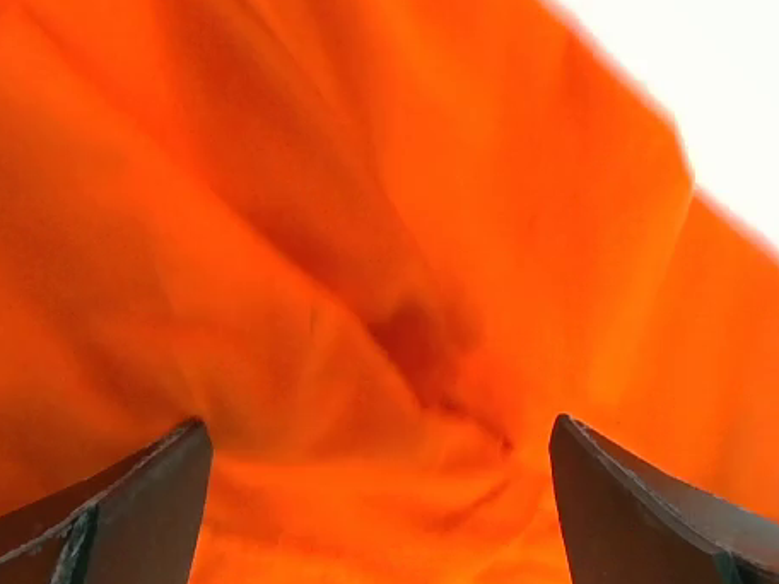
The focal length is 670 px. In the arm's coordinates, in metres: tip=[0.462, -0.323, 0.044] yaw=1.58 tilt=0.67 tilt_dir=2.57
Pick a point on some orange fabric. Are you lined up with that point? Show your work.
Orange fabric: at (315, 198)
Where the gripper would land if lowered vertically: (348, 411)
Offset right in the picture ≈ -0.005 m
Offset up in the picture ≈ 0.051 m
Picture right, in the arm's axes = (cos(yaw), sin(yaw)) = (cos(1.58), sin(1.58)) = (-0.009, 1.000)
Picture up, in the arm's axes = (-sin(yaw), cos(yaw)) = (-1.000, -0.009)
Move = offset right × picture right + offset up × picture up = -0.005 × (-0.009, 1.000) + 0.051 × (-1.000, -0.009) = (-0.051, -0.005) m
New position = tip + move = (0.462, -0.323) + (-0.051, -0.005) = (0.411, -0.328) m
Distance to move = √((-0.051)² + (-0.005)²) = 0.051 m
Lined up (within 0.02 m)? 0.051 ≥ 0.02, so no
